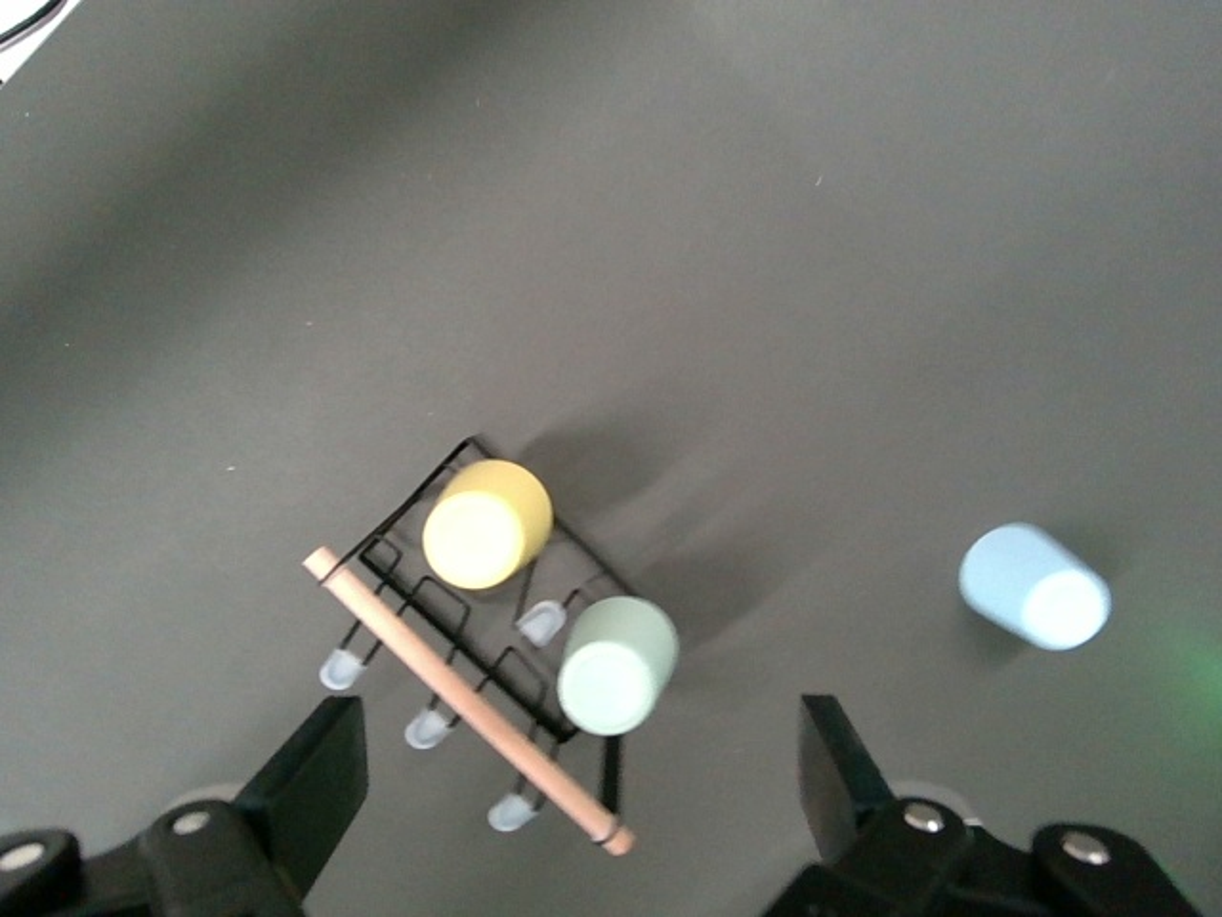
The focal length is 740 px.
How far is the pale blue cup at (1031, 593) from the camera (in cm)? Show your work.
Real size ≈ 7.3 cm
Edge pixels: (1007, 630), (1063, 546)
Apparent size = √((1063 - 1007)² + (630 - 546)²) = 101 px
Distance from the camera = focal length · real size / apparent size = 740 · 7.3 / 101 = 53.5 cm
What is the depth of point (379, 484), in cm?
57.0
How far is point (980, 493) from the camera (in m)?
0.57
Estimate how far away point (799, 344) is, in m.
0.55
